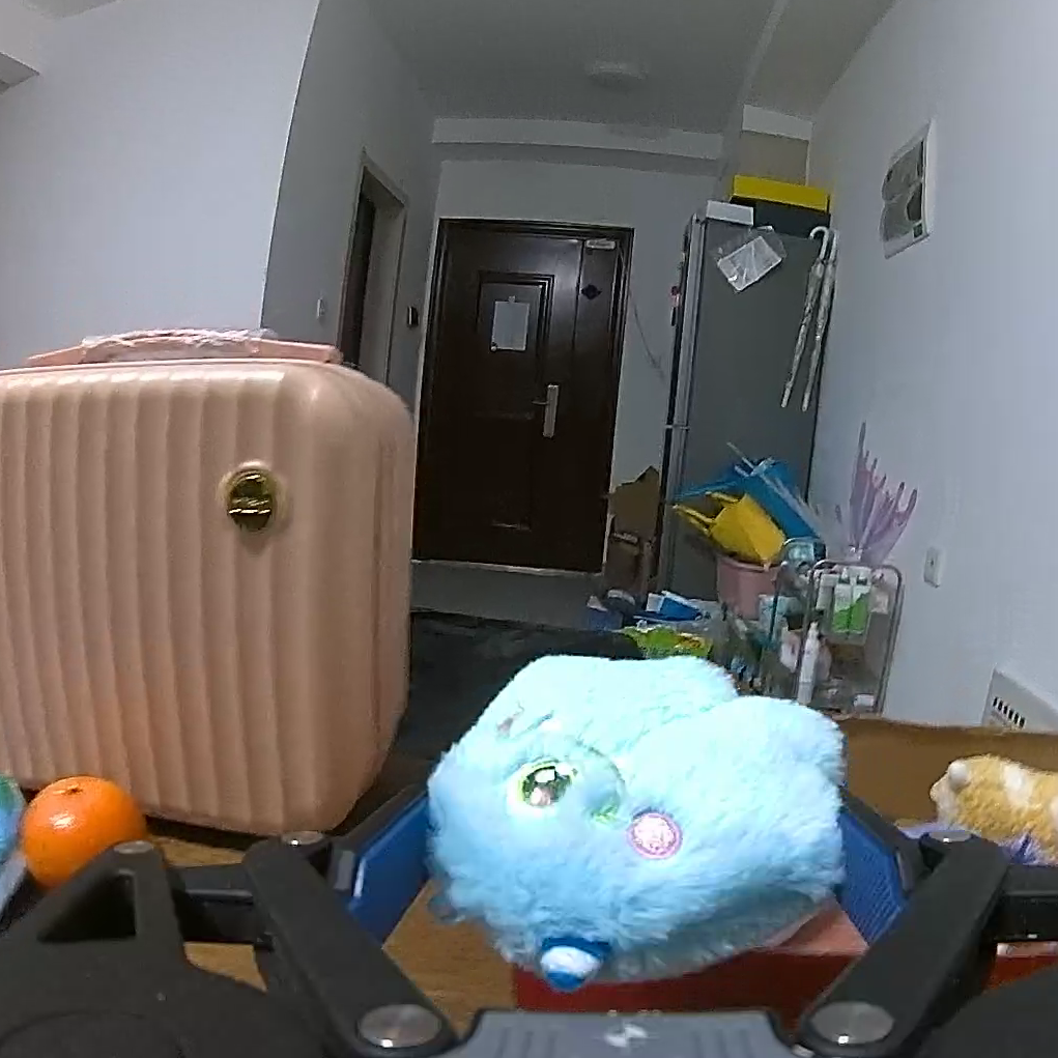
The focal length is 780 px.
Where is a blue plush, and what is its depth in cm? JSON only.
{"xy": [624, 818], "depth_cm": 12.9}
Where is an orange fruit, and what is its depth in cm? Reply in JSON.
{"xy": [77, 818], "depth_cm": 26.6}
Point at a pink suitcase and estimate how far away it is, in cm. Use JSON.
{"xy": [152, 542], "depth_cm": 30.2}
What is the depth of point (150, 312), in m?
2.188
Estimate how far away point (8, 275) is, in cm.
207.1
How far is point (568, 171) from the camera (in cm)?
412.3
